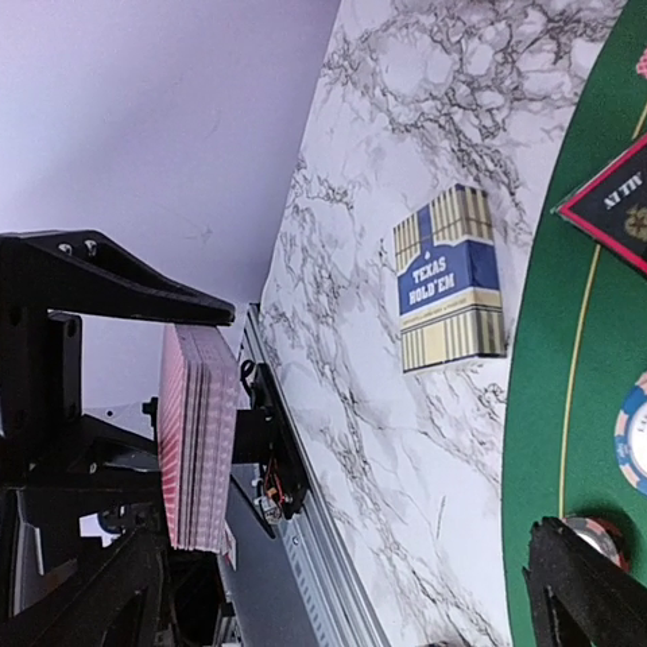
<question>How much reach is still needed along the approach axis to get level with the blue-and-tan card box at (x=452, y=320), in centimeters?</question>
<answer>14.1 centimeters</answer>
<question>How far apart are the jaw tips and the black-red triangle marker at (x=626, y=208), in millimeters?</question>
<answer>148 millimeters</answer>
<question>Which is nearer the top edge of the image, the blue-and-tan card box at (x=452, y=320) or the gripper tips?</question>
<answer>the blue-and-tan card box at (x=452, y=320)</answer>
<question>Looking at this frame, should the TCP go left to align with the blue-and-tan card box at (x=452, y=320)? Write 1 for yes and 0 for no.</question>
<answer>0</answer>
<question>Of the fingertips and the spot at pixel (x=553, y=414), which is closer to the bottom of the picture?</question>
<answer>the fingertips</answer>
